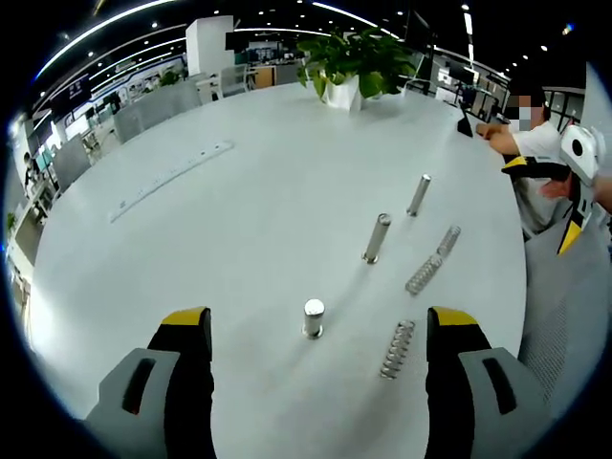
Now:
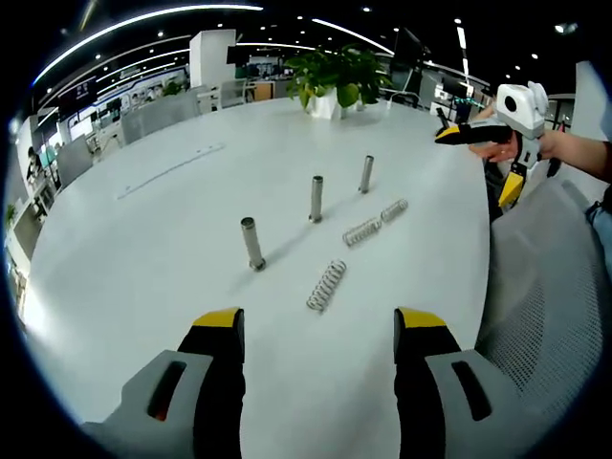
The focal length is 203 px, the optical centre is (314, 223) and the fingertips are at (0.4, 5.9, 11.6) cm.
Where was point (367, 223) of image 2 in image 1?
[428, 264]
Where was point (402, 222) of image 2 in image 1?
[456, 251]
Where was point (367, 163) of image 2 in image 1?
[422, 185]
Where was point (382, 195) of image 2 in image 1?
[431, 218]
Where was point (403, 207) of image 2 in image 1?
[456, 234]
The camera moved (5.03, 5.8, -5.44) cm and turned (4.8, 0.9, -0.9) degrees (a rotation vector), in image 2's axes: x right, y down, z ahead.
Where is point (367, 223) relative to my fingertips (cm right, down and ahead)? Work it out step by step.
Match in image 1: (428, 264)
Lens distortion: too large to triangulate
Estimated depth ≈ 23.3 cm
Right of the camera = (x - centre x) × depth / focal length = (367 - 314) × 23.3 / 203 = 6.1 cm
Down from the camera = (y - centre y) × depth / focal length = (223 - 223) × 23.3 / 203 = 0.0 cm
From the fingertips = (right, down, depth) - fingertips = (6.1, 0.0, 23.3) - (0.4, 5.9, 11.6) = (5.7, -5.9, 11.7) cm
Between the fingers? no
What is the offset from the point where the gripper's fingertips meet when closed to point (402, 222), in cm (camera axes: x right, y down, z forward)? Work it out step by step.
Match in image 1: (456, 251)
Lens distortion: too large to triangulate
Estimated depth ≈ 25.2 cm
Right of the camera ≈ 11.6 cm
Down from the camera ≈ -0.1 cm
From the fingertips = (right, down, depth) - fingertips = (11.6, -0.1, 25.2) - (0.4, 5.9, 11.6) = (11.2, -6.0, 13.6) cm
Between the fingers? no
